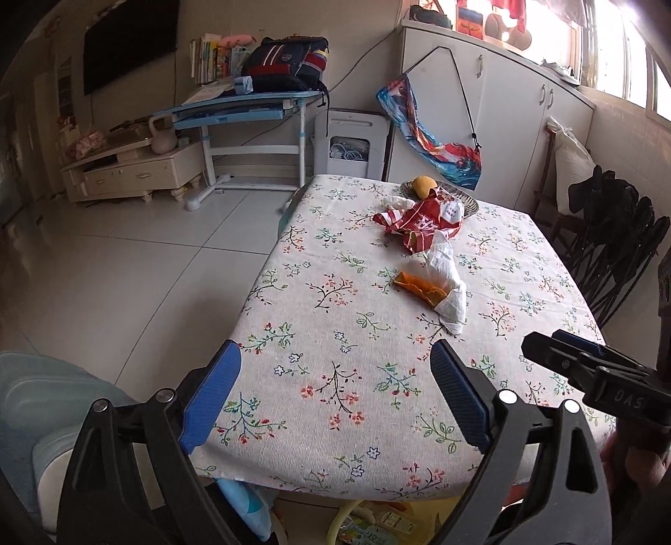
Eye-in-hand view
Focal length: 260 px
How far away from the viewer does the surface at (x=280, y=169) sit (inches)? 58.1
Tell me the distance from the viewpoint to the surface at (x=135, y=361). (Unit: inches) 23.3
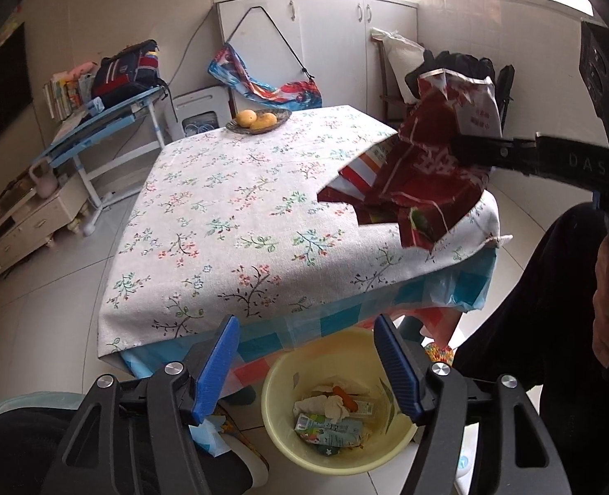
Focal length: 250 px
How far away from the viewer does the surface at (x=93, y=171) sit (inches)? 43.8
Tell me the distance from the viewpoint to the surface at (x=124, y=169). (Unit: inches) 52.0
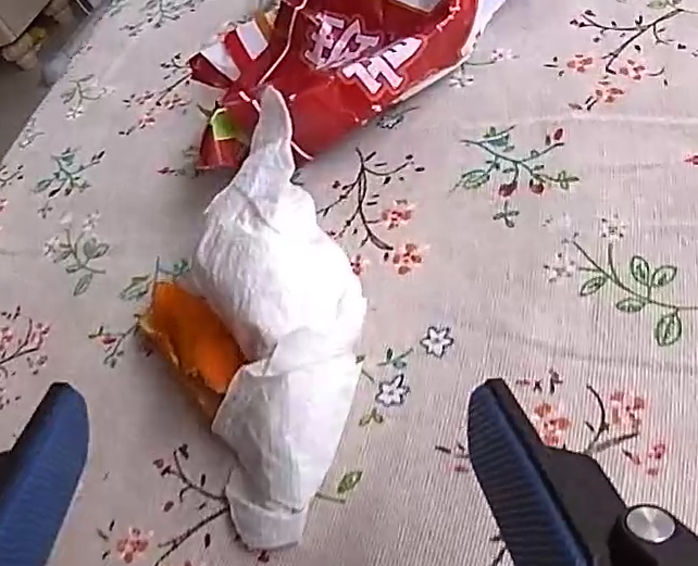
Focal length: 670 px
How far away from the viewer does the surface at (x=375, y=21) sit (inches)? 9.0
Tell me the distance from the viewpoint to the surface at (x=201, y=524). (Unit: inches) 6.6
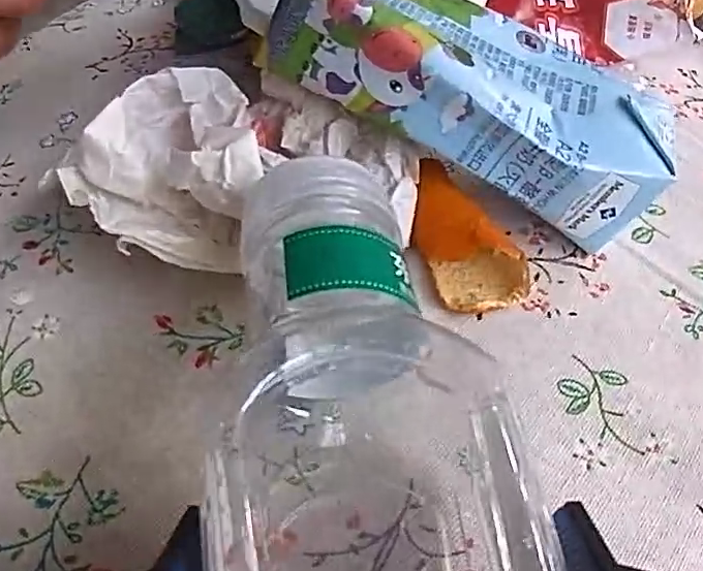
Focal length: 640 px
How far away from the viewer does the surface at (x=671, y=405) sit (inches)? 6.3
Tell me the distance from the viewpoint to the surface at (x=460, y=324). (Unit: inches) 7.0
